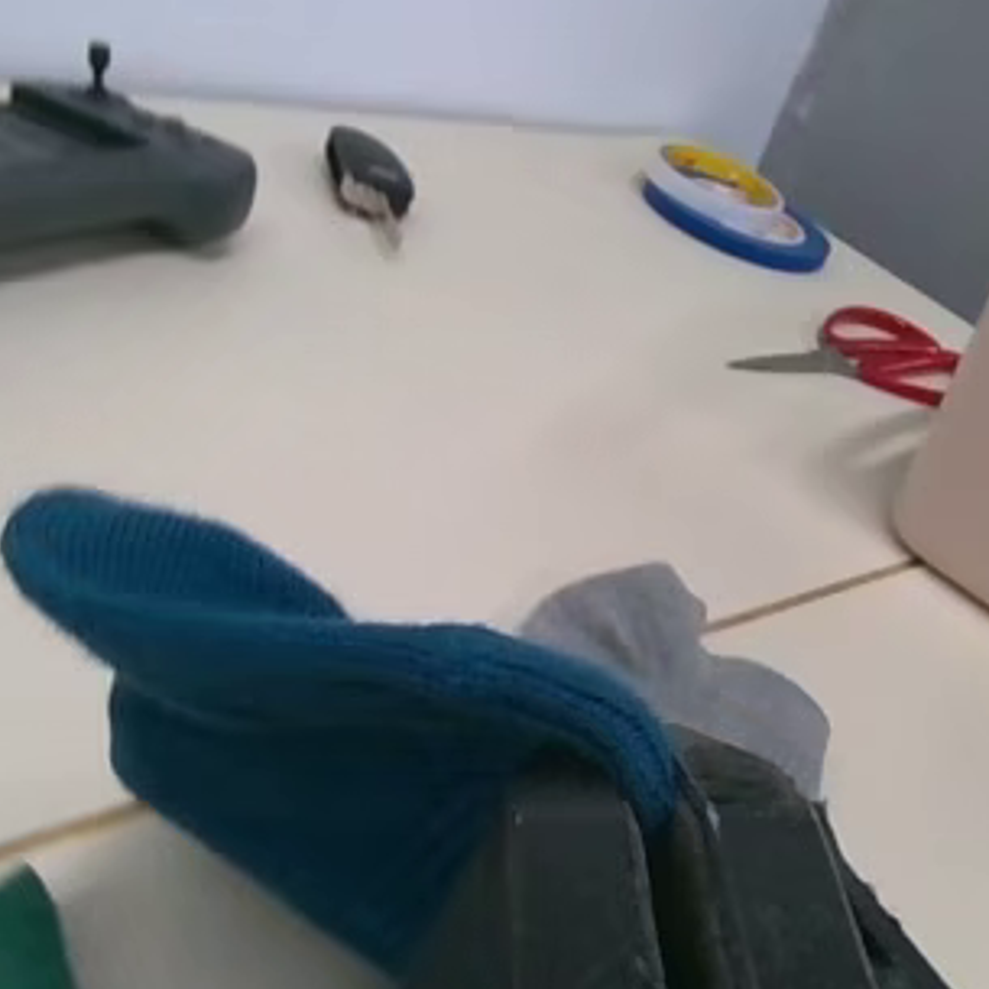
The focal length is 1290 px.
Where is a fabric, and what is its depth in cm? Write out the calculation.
Pixel: (630, 620)
Edge pixels: (571, 585), (826, 740)
Size in pixels = sqrt((826 - 571)**2 + (740 - 585)**2) = 298 px
Physical size ~ 8.2 cm
Distance = focal length * physical size / size in pixels = 1290 * 8.2 / 298 = 35.5 cm
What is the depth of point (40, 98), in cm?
44.4
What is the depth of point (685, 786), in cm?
7.7
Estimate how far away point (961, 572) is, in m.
0.465
